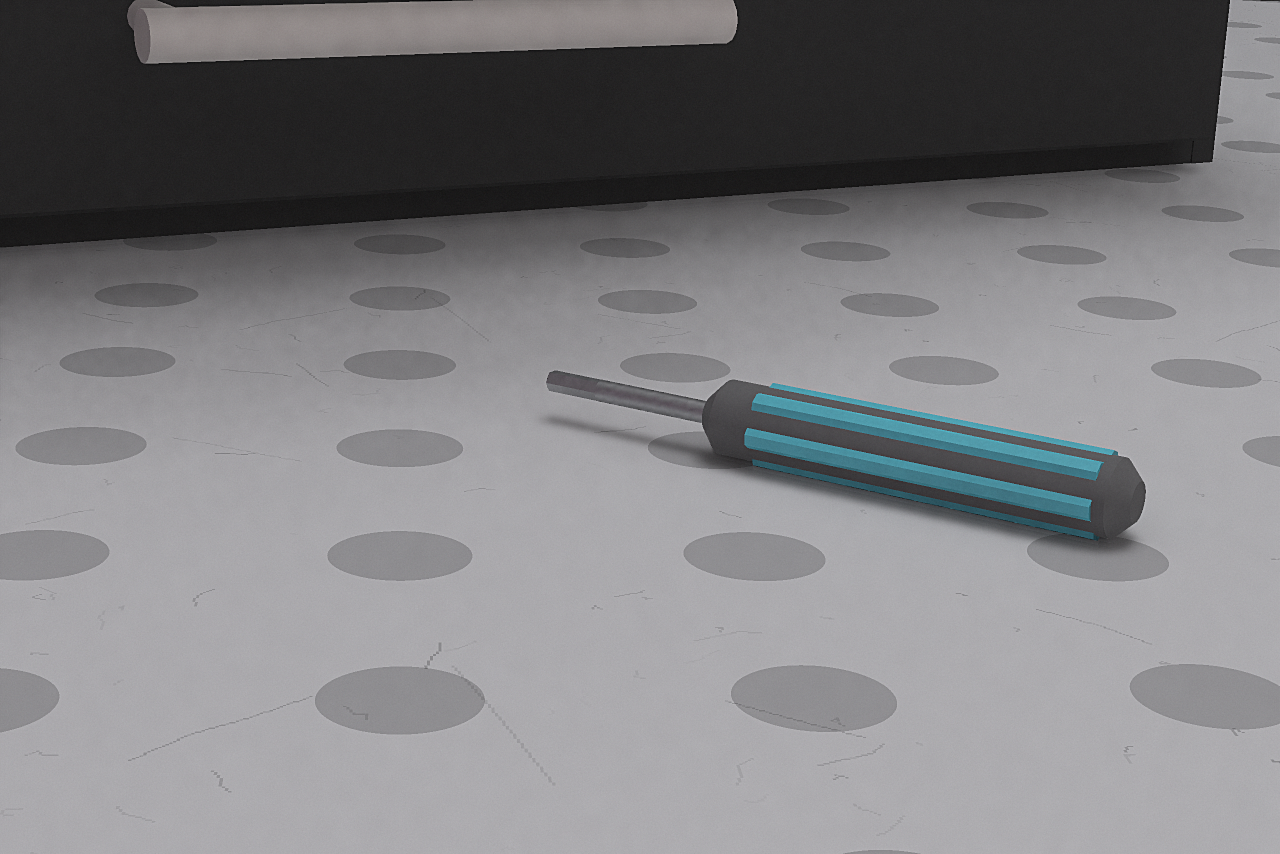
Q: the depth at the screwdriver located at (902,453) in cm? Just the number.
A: 35.8
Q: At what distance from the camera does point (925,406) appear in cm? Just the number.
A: 41.5
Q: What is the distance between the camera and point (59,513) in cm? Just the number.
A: 34.3
